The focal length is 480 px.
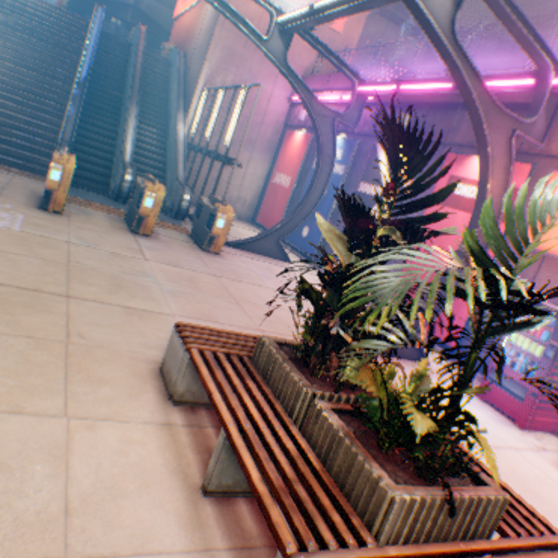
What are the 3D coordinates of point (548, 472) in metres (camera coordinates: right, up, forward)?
(3.73, -2.66, 6.58)

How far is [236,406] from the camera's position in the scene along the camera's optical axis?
13.6ft

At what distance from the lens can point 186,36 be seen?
25541mm

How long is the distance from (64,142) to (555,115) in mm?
13994

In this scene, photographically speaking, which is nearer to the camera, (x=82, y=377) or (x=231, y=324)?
(x=82, y=377)

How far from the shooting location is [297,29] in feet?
41.5

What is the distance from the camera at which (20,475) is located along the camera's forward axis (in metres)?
3.51

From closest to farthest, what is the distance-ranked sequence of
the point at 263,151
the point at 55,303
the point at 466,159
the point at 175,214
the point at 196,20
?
the point at 55,303 → the point at 466,159 → the point at 175,214 → the point at 263,151 → the point at 196,20

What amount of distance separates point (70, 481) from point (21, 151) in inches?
583

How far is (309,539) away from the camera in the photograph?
2.90 m

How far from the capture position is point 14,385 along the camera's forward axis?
4499 mm

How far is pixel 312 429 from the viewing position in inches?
158

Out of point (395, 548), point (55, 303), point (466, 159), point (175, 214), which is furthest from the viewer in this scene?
point (175, 214)

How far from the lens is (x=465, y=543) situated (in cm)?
335

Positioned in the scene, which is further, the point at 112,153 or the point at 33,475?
the point at 112,153

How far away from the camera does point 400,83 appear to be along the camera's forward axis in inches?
516

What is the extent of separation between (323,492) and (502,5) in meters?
8.24

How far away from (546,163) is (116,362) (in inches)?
357

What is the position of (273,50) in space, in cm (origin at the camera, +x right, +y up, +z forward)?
(-12, 658, 1361)

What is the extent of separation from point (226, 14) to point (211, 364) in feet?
37.1

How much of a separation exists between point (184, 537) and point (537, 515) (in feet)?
9.55

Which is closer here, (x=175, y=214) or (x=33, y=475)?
(x=33, y=475)

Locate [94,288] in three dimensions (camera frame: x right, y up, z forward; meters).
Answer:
(-2.80, -0.13, 7.53)
